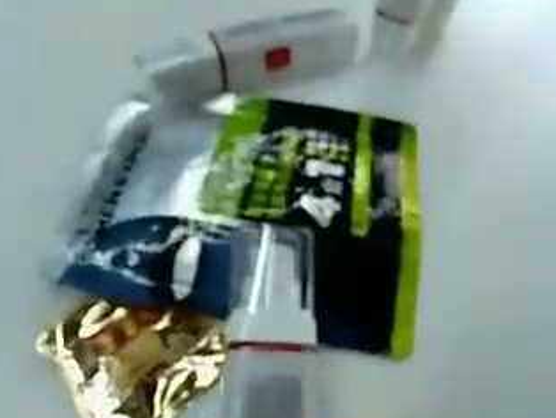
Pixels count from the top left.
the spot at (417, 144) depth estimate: 7.3 in.
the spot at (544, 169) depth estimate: 7.4 in.
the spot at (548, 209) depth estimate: 6.8 in.
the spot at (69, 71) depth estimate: 8.4 in.
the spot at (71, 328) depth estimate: 5.1 in.
